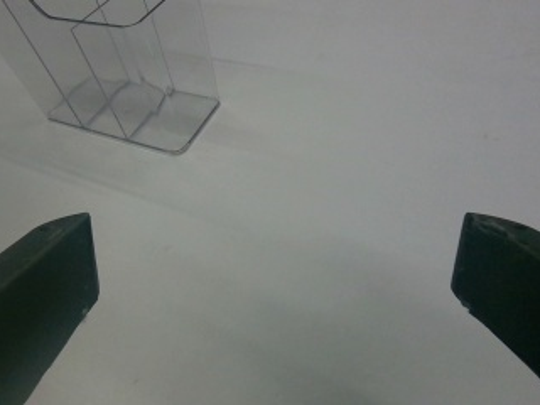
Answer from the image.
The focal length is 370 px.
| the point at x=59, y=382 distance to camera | 154 millimetres. |
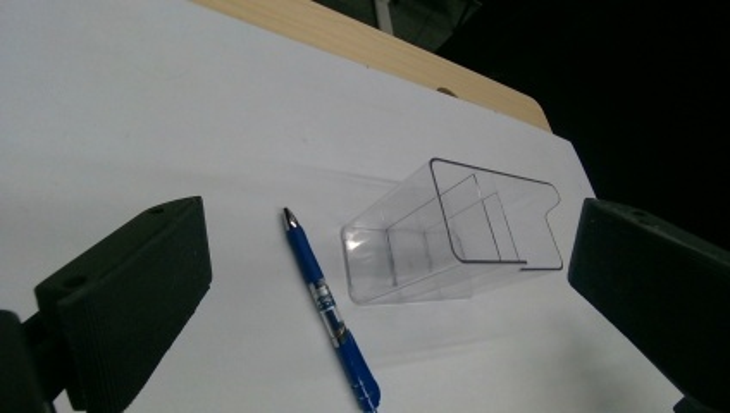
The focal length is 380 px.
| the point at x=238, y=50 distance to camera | 302 millimetres. |
